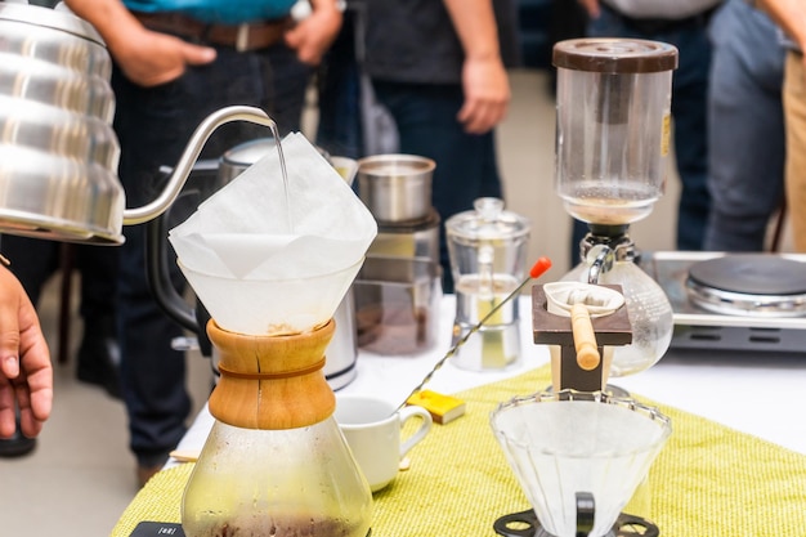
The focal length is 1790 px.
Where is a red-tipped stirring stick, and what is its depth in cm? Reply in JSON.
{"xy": [480, 323], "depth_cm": 150.0}
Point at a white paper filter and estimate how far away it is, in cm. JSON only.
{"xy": [277, 244], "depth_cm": 120.3}
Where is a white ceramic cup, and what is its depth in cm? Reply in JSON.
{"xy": [377, 434], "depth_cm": 138.6}
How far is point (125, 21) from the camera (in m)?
2.15
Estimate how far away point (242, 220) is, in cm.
126.8
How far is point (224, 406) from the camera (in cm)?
125.1
